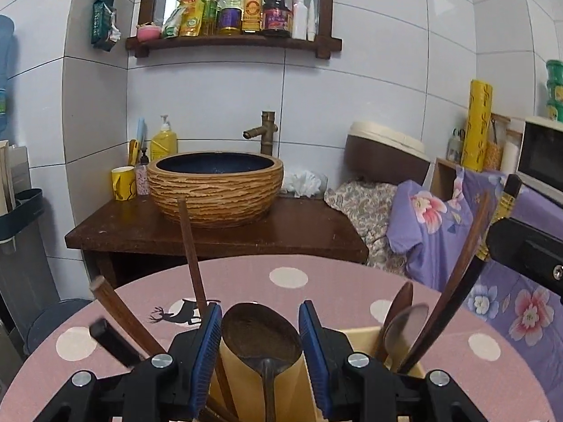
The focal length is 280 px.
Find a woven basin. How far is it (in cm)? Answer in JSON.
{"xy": [229, 189], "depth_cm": 60.1}
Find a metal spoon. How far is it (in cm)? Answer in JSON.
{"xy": [406, 327], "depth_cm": 14.8}
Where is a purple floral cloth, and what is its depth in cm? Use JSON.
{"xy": [411, 231], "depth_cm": 57.4}
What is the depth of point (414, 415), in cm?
6.0
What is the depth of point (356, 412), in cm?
6.3
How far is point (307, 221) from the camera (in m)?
0.749
